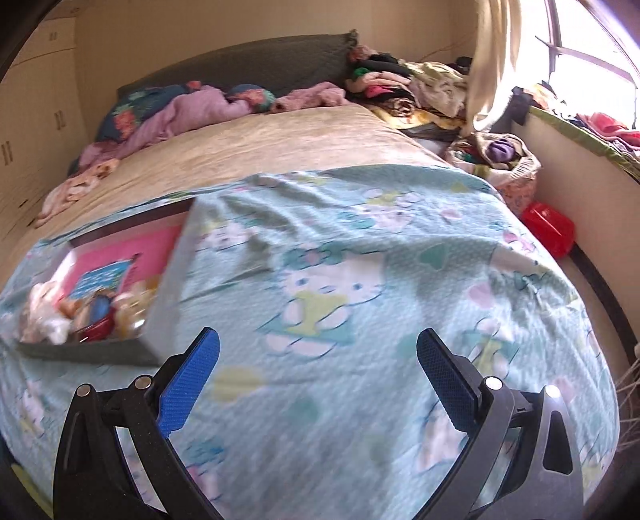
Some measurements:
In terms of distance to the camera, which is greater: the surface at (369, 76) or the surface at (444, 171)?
the surface at (369, 76)
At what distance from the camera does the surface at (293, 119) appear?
92.0 centimetres
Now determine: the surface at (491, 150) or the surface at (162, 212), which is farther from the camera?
the surface at (491, 150)
